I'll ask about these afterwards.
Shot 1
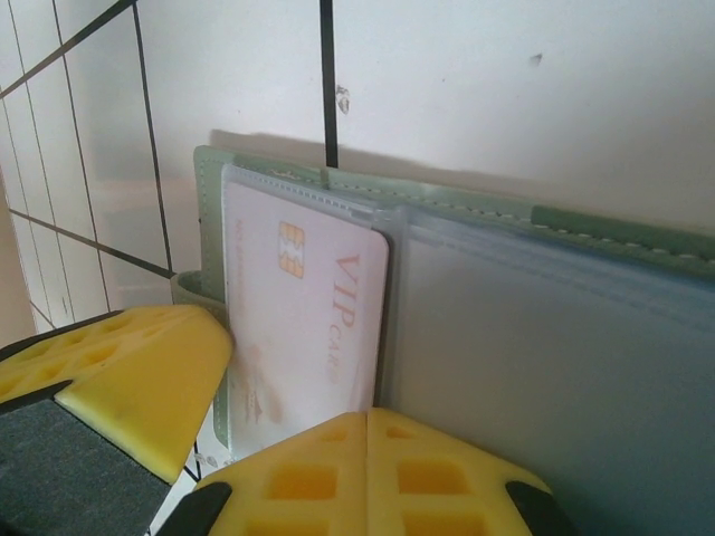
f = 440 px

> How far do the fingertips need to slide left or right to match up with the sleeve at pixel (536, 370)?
27 mm to the right, approximately.
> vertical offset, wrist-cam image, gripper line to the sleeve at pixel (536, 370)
It's 26 mm up.
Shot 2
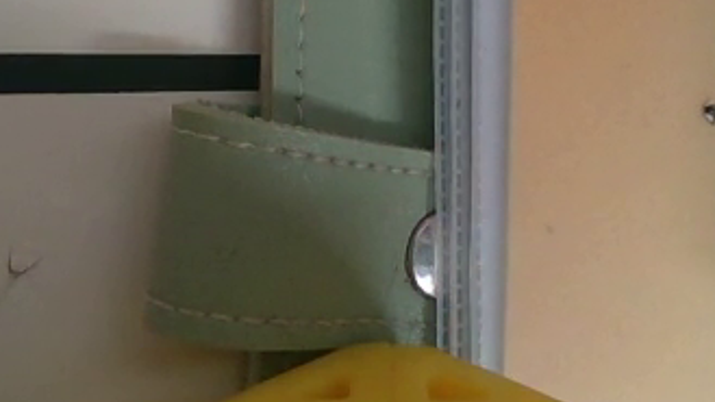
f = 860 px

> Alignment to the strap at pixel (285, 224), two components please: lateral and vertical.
About 10 mm to the left and 22 mm up.
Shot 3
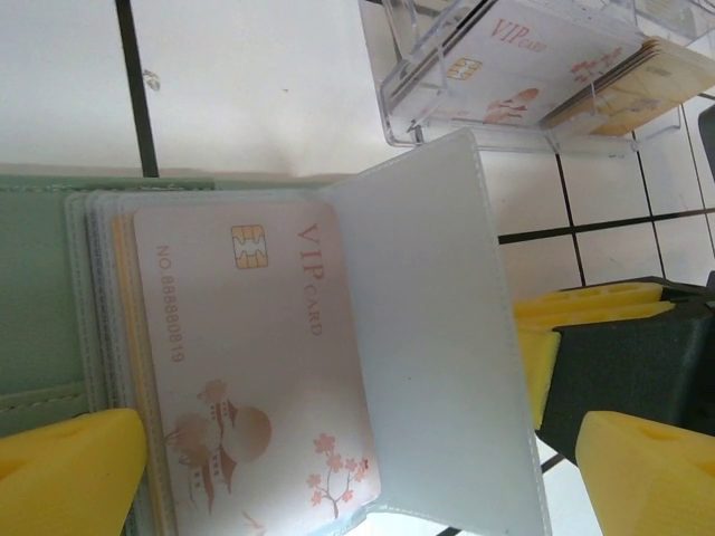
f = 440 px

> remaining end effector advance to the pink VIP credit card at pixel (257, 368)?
17 mm along the approach axis.
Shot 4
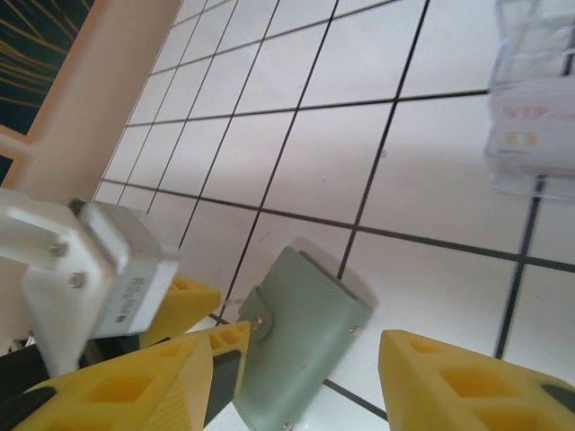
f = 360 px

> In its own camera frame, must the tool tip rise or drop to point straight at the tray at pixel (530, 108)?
Move the hand up.
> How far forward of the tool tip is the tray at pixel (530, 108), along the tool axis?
About 88 mm.
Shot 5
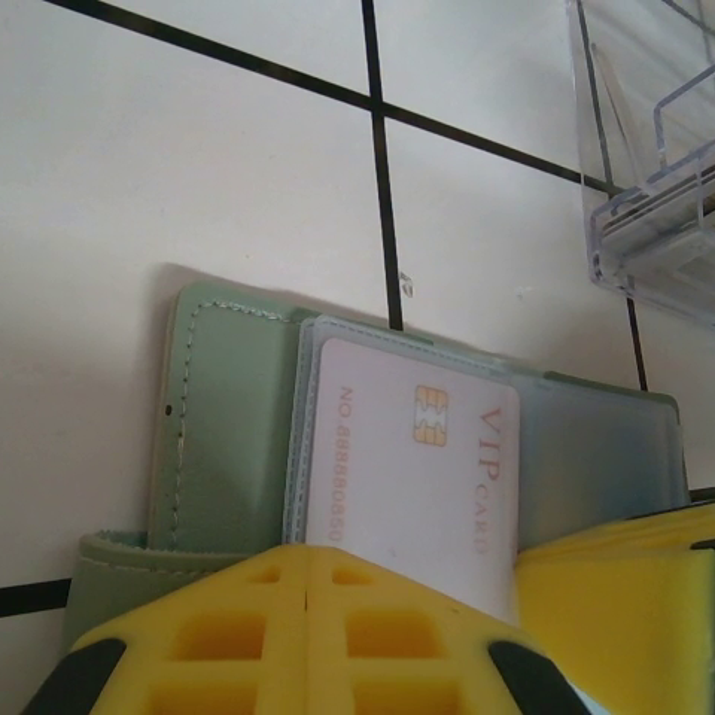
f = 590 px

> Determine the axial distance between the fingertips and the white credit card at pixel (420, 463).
24 mm forward.
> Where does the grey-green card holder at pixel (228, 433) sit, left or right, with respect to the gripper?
I'm going with left.
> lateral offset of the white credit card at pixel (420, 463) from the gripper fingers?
22 mm to the right, more or less.
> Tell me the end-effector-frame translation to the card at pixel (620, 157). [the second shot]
Approximately 27 mm to the right, 18 mm up and 19 mm forward.
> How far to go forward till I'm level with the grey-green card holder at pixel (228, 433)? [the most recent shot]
16 mm or so.
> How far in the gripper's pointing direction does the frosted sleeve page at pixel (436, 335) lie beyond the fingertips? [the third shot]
It's 19 mm.
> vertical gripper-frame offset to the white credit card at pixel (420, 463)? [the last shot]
Move 4 mm up.
